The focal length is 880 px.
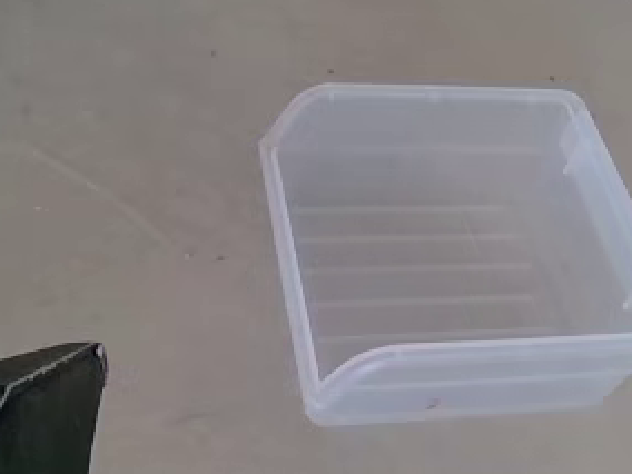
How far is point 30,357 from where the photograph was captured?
0.093 meters

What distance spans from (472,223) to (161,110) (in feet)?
0.380

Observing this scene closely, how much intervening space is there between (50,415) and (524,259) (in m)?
0.233

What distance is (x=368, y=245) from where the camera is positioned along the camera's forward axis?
0.945 feet

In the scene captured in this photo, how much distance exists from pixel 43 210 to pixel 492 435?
153 millimetres

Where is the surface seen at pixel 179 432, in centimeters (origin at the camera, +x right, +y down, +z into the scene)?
(-3.7, 5.3, 23.3)

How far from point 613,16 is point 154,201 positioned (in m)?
0.243

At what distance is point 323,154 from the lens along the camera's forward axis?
0.978 feet

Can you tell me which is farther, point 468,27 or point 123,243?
point 468,27

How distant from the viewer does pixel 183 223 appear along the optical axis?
28.1cm

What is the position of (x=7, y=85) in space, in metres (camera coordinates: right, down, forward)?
(-0.106, -0.052, 0.306)

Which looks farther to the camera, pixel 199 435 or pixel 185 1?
pixel 185 1

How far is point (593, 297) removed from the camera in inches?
11.34

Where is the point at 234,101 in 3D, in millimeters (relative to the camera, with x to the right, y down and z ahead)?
(-29, -49, 323)

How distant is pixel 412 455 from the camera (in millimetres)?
241

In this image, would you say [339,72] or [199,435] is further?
[339,72]

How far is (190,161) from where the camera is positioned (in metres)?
0.300

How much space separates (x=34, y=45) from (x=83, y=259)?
0.100 metres

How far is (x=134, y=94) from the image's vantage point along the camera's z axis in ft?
1.035

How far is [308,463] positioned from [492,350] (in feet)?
0.190

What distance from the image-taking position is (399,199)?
11.96 inches
